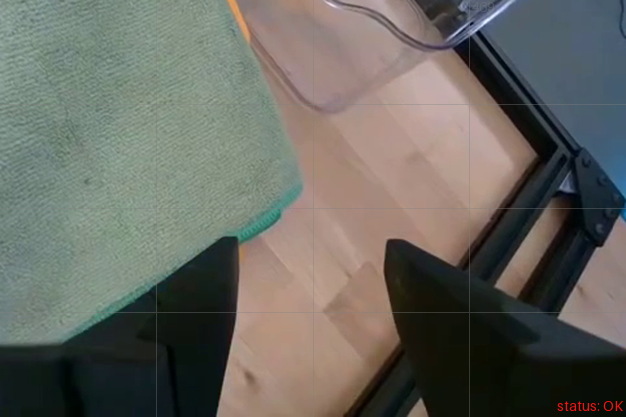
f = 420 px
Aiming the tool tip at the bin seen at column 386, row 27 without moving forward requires 0.08 m right and 0.05 m up.
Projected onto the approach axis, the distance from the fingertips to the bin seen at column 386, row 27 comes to 0.27 m.
